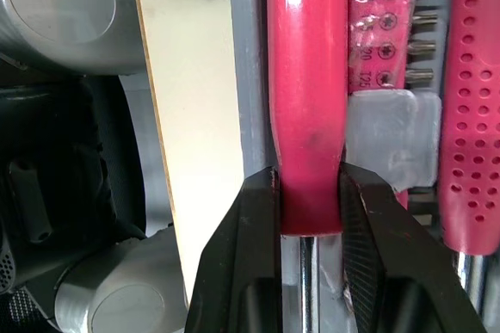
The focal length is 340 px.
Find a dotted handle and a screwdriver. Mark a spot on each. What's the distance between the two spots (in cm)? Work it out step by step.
Dotted handle: at (481, 87), depth ≈ 9.1 cm
Screwdriver: at (305, 70), depth ≈ 8.2 cm
Gap in the image plane ≈ 4.9 cm
Depth gap = 9.1 − 8.2 = 0.9 cm
Distance = √(gap in the image plane² + depth gap²) = √(4.9² + 0.9²) = 5.0 cm
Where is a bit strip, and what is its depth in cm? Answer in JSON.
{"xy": [392, 19], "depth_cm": 9.3}
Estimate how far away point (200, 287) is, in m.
0.058
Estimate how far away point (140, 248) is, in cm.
29.0
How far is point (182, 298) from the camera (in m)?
0.294
